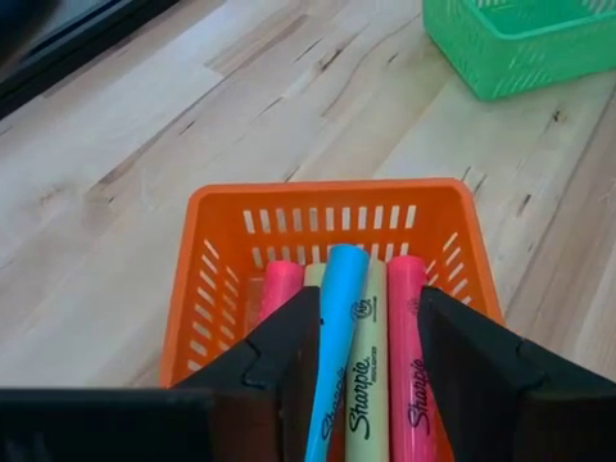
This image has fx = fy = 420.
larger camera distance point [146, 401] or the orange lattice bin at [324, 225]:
The orange lattice bin at [324, 225].
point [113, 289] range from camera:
21.6 centimeters.
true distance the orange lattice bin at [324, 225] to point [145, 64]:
21.1 centimeters.
